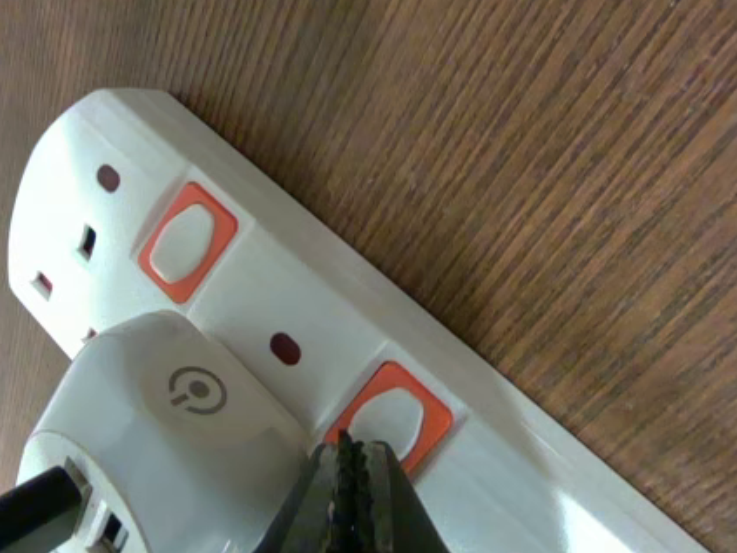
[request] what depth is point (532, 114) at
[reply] 99 millimetres
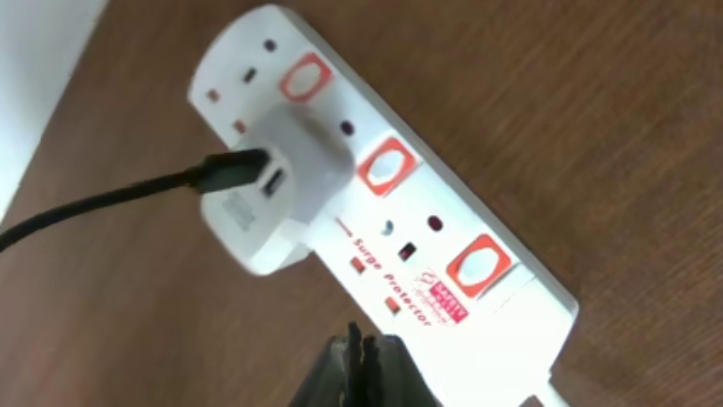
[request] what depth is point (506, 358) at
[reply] 218 millimetres
